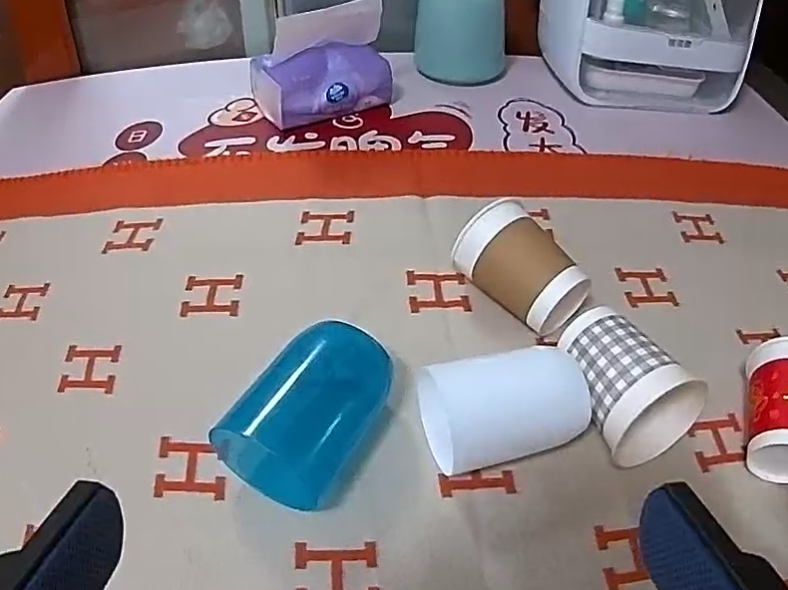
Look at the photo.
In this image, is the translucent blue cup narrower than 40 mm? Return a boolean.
false

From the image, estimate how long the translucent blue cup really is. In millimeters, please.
112

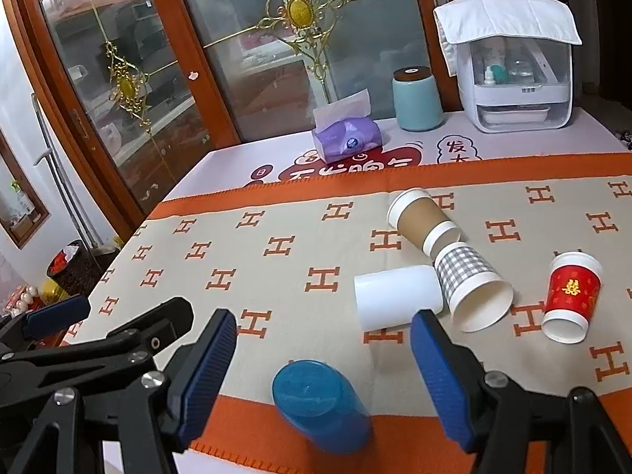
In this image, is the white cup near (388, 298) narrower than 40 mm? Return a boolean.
false

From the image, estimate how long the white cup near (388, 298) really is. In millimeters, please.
89

